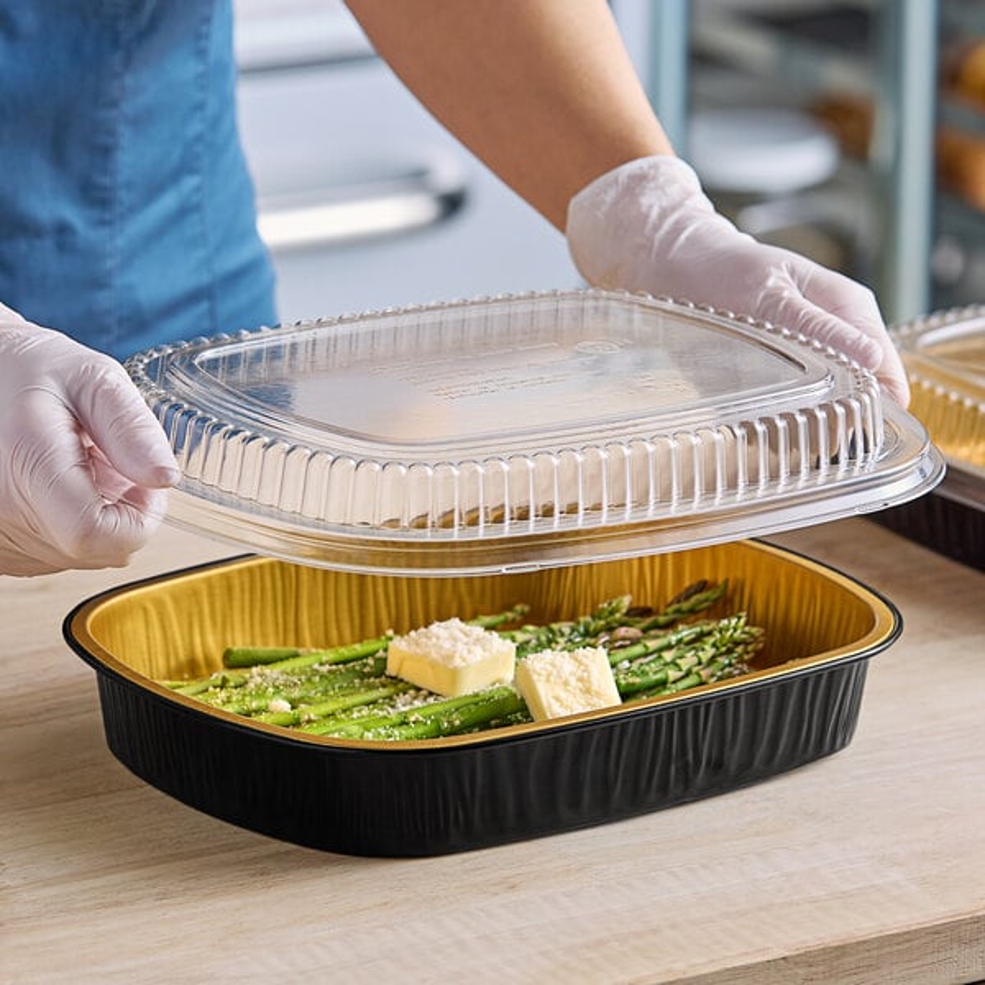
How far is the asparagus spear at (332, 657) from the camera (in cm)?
112.4
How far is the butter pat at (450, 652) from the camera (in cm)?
109.5
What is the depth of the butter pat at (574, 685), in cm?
107.1
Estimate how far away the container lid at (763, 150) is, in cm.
342.2
